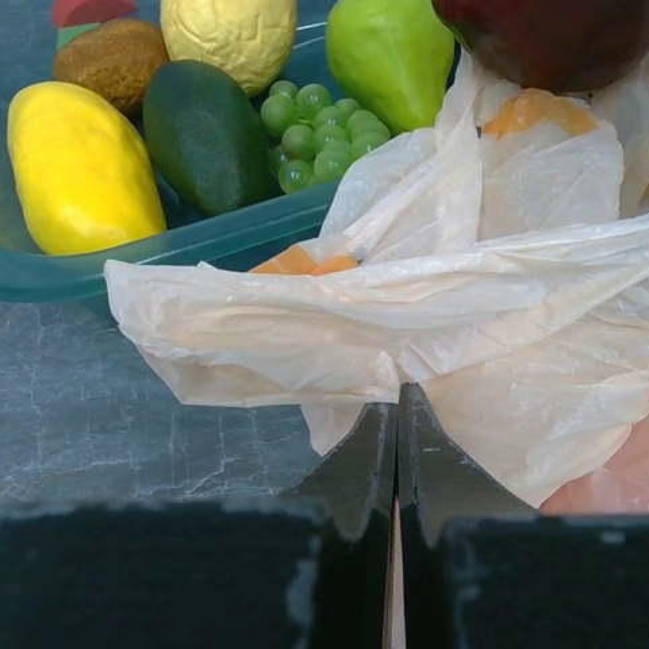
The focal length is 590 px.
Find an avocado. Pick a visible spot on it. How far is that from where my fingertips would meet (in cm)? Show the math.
Where the fingertips would meet: at (400, 399), depth: about 14.9 cm
Avocado: at (206, 135), depth: about 27.2 cm
Ahead = object depth - fingertip depth = 27.2 - 14.9 = 12.3 cm
Right of the fingertips: about -9.2 cm
Down from the fingertips: about -10.8 cm
Straight-line distance = sqrt(ahead^2 + right^2 + down^2) = sqrt(12.3^2 + (-9.2)^2 + (-10.8)^2) = 18.8 cm
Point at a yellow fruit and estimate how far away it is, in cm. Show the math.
Location: (233, 34)
Opposite edges: (168, 47), (291, 47)
Span in the image = 291 - 168 = 123 px
Real span: about 6.5 cm
Distance = focal length * real span / span in the image = 590 * 6.5 / 123 = 31.2 cm
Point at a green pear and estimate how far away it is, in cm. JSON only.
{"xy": [388, 34], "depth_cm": 29.0}
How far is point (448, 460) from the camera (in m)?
0.095
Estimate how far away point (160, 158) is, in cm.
27.9
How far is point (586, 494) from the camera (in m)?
0.166
